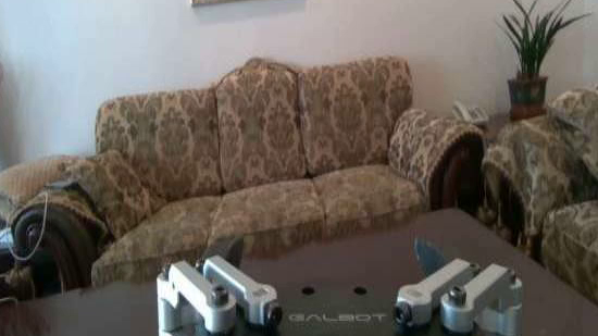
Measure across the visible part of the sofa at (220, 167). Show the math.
Physical size ≈ 243.5 cm
Edges: (7, 217), (441, 116)
Size in pixels = sqrt((441 - 7)^2 + (217 - 116)^2) = 446 px
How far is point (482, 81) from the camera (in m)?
2.790
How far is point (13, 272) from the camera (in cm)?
163.5
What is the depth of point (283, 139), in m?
2.301
